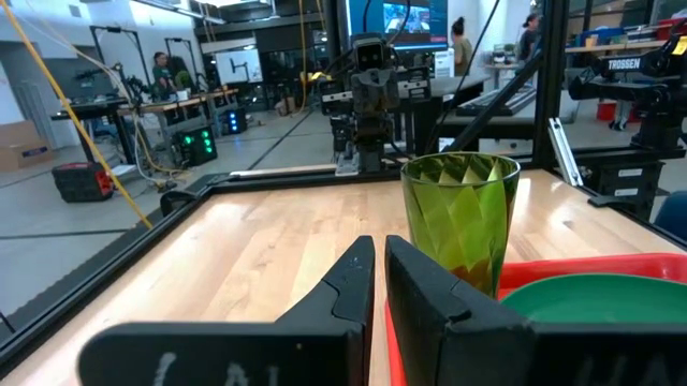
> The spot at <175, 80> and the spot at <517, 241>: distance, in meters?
approx. 5.021 meters
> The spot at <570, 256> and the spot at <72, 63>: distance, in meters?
approx. 5.030 meters
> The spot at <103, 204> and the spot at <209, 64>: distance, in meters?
approx. 2.486 meters
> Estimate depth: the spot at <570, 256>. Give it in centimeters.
approx. 41.4 centimeters
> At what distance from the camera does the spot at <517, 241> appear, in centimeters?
approx. 46.0 centimeters
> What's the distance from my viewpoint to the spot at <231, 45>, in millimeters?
approx. 4912 millimeters
